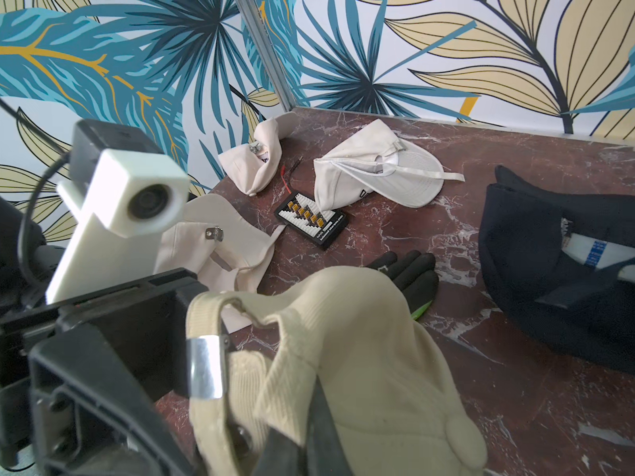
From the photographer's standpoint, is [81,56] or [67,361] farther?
[81,56]

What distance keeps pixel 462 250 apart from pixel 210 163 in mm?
661

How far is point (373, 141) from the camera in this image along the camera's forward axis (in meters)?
0.506

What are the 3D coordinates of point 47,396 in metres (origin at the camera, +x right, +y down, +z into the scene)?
(-0.108, 0.059, 0.100)

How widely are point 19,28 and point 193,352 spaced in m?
0.681

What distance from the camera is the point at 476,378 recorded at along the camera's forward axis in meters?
0.295

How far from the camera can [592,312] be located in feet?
0.858

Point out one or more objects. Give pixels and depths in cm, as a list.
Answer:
- metal buckle [206,367]: 9.6 cm
- black board [312,222]: 48.1 cm

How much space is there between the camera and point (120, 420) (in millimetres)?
99

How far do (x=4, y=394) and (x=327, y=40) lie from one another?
2.329 feet

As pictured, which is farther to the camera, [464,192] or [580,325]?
[464,192]

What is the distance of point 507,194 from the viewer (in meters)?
0.264

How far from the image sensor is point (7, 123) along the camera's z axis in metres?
0.447

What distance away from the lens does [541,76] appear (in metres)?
0.421

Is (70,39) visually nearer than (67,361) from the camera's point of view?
No

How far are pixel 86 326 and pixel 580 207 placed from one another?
462 mm

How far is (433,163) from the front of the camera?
0.469 metres

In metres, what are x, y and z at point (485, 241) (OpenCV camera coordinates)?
(0.163, 0.003, 0.273)
